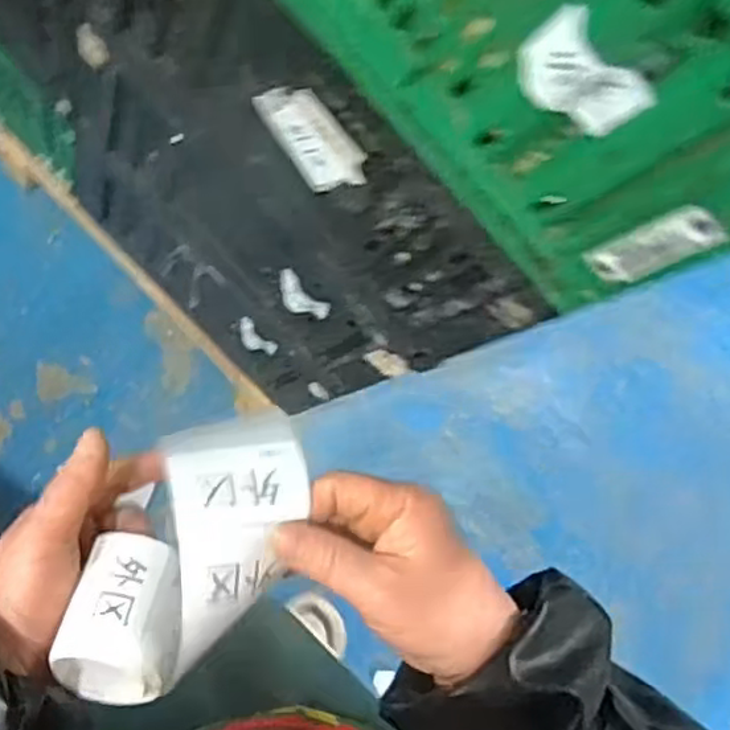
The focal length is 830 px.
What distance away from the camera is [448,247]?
605 mm

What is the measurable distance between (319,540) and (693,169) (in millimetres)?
225

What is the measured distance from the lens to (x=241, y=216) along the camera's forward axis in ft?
2.585

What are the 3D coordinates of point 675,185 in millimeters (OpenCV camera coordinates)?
(130, -71, 436)

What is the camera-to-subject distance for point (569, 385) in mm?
1433

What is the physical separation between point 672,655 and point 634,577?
14.9 centimetres

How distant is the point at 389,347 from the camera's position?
744mm

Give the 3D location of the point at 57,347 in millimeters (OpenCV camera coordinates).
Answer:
(-451, -27, 1189)

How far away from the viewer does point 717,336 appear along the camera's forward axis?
1505 mm

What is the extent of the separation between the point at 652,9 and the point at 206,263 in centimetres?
60.8

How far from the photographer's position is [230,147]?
27.24 inches

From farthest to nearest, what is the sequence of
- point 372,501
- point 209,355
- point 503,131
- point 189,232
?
point 209,355
point 189,232
point 503,131
point 372,501

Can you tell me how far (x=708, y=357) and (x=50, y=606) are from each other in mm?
1336

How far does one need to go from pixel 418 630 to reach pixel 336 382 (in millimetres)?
604

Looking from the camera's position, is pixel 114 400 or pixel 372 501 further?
pixel 114 400

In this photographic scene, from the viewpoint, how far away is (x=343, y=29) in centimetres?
50.8

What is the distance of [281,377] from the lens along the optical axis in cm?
105.5

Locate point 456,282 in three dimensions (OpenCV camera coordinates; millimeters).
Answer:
(56, -49, 626)

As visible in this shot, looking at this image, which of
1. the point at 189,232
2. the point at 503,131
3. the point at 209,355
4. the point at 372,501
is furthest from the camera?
the point at 209,355

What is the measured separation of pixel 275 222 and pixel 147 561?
431 mm

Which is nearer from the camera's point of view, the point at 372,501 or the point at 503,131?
the point at 372,501

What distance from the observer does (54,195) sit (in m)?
1.099
